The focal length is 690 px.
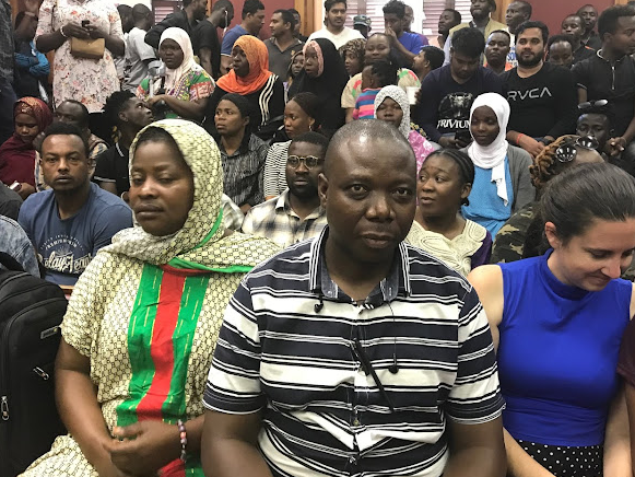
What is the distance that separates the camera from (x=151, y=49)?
633 cm

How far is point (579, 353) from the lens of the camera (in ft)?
5.06

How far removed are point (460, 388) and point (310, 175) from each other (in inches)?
70.5

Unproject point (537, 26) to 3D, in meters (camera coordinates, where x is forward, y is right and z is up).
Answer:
(4.41, 1.41, 1.36)

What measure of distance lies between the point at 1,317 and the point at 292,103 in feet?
9.28

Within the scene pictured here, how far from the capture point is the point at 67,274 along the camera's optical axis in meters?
2.56

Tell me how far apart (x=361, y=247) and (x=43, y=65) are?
17.5ft

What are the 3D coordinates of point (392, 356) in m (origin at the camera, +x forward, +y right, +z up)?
(1.26, 0.14, -0.21)

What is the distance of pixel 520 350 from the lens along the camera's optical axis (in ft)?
5.12

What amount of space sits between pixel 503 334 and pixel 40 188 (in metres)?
3.08

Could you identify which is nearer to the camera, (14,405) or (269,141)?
(14,405)

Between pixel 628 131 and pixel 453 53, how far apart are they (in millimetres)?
1198

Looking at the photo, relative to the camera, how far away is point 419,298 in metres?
1.29

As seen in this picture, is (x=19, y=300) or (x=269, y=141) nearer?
(x=19, y=300)

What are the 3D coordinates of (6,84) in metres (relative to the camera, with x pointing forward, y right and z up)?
(5.08, -2.32, 1.14)

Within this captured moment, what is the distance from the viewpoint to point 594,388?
5.01 ft

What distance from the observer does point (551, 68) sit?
4.35m

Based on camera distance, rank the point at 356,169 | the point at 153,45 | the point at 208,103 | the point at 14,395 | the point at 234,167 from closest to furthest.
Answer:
the point at 356,169, the point at 14,395, the point at 234,167, the point at 208,103, the point at 153,45

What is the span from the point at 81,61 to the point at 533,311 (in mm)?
4156

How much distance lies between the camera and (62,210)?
269 centimetres

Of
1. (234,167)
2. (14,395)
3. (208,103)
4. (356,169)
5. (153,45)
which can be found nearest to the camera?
(356,169)

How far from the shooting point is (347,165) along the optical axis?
1.26 metres

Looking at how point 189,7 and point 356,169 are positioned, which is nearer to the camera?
point 356,169
